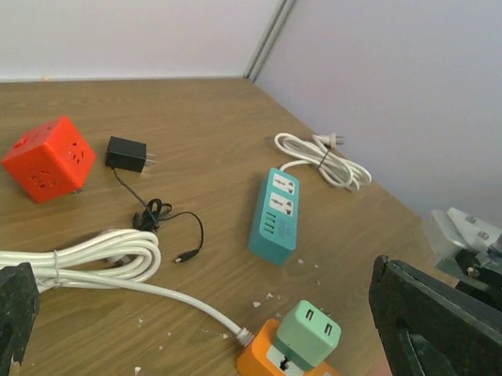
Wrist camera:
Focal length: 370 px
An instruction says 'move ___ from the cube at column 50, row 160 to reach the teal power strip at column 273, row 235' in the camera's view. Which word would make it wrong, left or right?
left

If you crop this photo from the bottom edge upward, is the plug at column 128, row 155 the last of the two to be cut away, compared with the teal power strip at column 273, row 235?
yes

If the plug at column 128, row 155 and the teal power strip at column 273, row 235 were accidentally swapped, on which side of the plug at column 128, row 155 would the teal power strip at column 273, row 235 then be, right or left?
left

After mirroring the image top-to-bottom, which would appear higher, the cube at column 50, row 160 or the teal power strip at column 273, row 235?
the teal power strip

